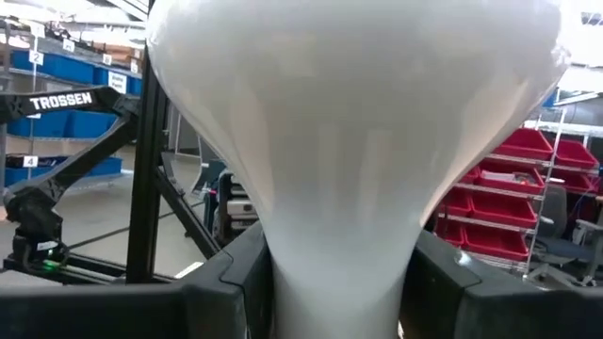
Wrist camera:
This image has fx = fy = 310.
Q1. I'm checking: the spot at <417, 229> further than 200 mm from the camera?
A1. Nope.

Q2. Need depth of the spot at <32, 149> from the camera. In mm, please.
A2. 2674

Q3. the camera and the spot at <50, 260> more than 310 mm apart?
A3. Yep.

Q4. Given the spot at <387, 182> and the spot at <155, 197>, return the one farther from the camera.
A4. spot at <155, 197>

Q5. The spot at <355, 259> closer than the spot at <98, 125>?
A5. Yep.

Q6. Give an estimate of the distance between the spot at <355, 259> and the spot at <155, 197>. In mm, please.
A6. 488

